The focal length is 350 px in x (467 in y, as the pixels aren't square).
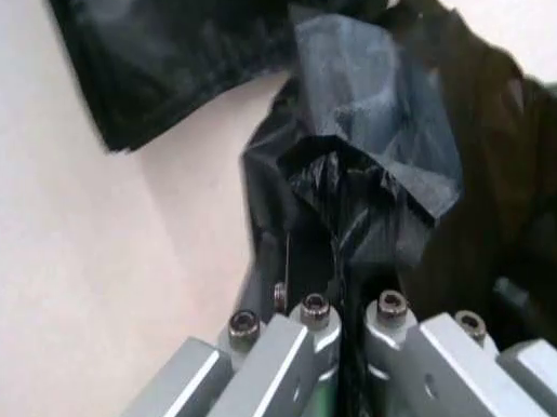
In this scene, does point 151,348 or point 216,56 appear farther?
point 151,348

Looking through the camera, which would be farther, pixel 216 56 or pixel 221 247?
pixel 221 247

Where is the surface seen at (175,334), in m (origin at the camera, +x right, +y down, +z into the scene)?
(-0.140, 0.131, 0.489)

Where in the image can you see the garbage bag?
[388, 158]

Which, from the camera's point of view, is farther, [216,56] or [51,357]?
[51,357]

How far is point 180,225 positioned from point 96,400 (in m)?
0.24

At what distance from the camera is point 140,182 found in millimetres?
394

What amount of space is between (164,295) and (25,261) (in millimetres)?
150

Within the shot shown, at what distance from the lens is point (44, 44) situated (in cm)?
32.4

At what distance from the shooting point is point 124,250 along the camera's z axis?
420 millimetres

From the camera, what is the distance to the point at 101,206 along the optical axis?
39.3 centimetres

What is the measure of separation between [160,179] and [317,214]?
0.32 meters

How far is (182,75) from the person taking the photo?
1.026ft

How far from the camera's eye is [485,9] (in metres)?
0.42

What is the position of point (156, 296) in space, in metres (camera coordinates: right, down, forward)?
(-0.155, 0.085, 0.456)

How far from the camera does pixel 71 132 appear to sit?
0.36 meters

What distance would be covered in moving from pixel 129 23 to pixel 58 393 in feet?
1.29

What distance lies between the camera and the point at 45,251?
0.40m
